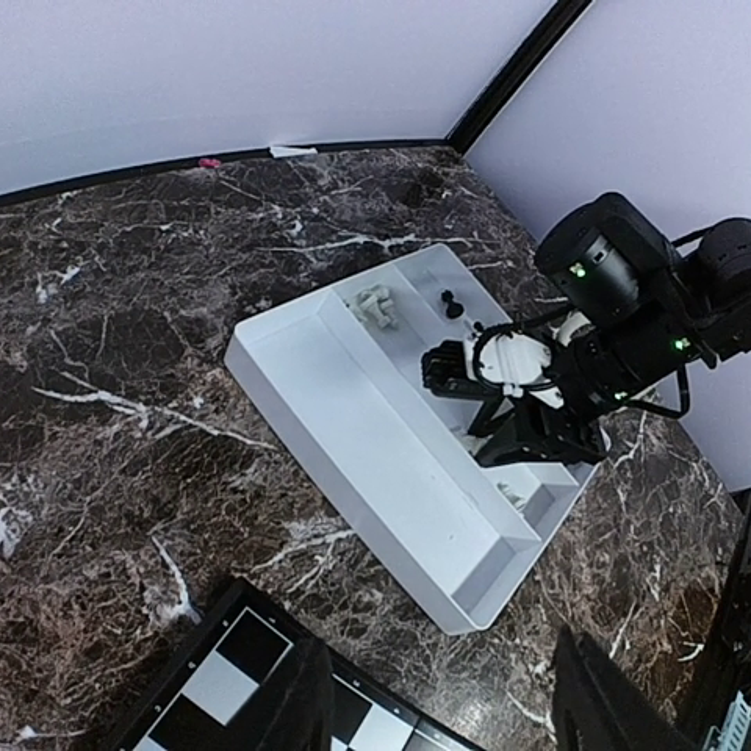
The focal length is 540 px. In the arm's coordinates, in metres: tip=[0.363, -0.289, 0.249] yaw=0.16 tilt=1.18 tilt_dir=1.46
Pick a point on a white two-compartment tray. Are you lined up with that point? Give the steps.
White two-compartment tray: pixel (330, 379)
Spot straight below the gripper: (222, 698)
Gap right in the picture ≈ 0.045 m
Gap up in the picture ≈ 0.242 m
Picture right, in the arm's axes = (cos(yaw), sin(yaw)) = (cos(0.16), sin(0.16)) = (0.987, 0.159)
Picture up, in the arm's axes = (-sin(yaw), cos(yaw)) = (-0.159, 0.987)
Move = gap right × picture right + gap up × picture up = 0.045 × (0.987, 0.159) + 0.242 × (-0.159, 0.987) = (0.006, 0.246) m
New position = tip + move = (0.363, -0.289) + (0.006, 0.246) = (0.369, -0.043) m
Distance to move = √(0.006² + 0.246²) = 0.246 m
Lined up (within 0.02 m)? 0.246 ≥ 0.02, so no
